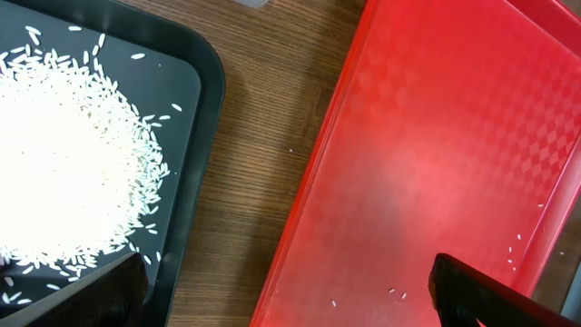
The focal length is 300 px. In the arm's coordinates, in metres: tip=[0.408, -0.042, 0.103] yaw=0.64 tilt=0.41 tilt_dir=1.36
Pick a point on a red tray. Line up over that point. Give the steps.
Red tray: pixel (442, 173)
Where the gripper would land: (237, 183)
Gap right in the image ≈ 0.175 m
Gap up in the image ≈ -0.003 m
Image right, in the arm's axes = (cos(yaw), sin(yaw)) = (cos(0.64), sin(0.64)) = (0.802, 0.597)
Image up, in the arm's axes = (-sin(yaw), cos(yaw)) = (-0.597, 0.802)
Move = gap right * image right + gap up * image up = 0.175 * (0.802, 0.597) + (-0.003) * (-0.597, 0.802) = (0.142, 0.102) m
New position = tip + move = (0.408, -0.042) + (0.142, 0.102) = (0.550, 0.060) m
Length of the move = sqrt(0.142^2 + 0.102^2) = 0.175 m
Lined up already (within 0.02 m)? 0.175 >= 0.02, so no
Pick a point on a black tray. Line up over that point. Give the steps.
Black tray: pixel (176, 76)
Where the gripper would land: (237, 183)
Gap right in the image ≈ -0.036 m
Gap up in the image ≈ 0.069 m
Image right, in the arm's axes = (cos(yaw), sin(yaw)) = (cos(0.64), sin(0.64)) = (0.802, 0.597)
Image up, in the arm's axes = (-sin(yaw), cos(yaw)) = (-0.597, 0.802)
Move = gap right * image right + gap up * image up = -0.036 * (0.802, 0.597) + 0.069 * (-0.597, 0.802) = (-0.070, 0.034) m
New position = tip + move = (0.408, -0.042) + (-0.070, 0.034) = (0.338, -0.008) m
Length of the move = sqrt((-0.070)^2 + 0.034^2) = 0.078 m
Lined up already (within 0.02 m)? 0.078 >= 0.02, so no
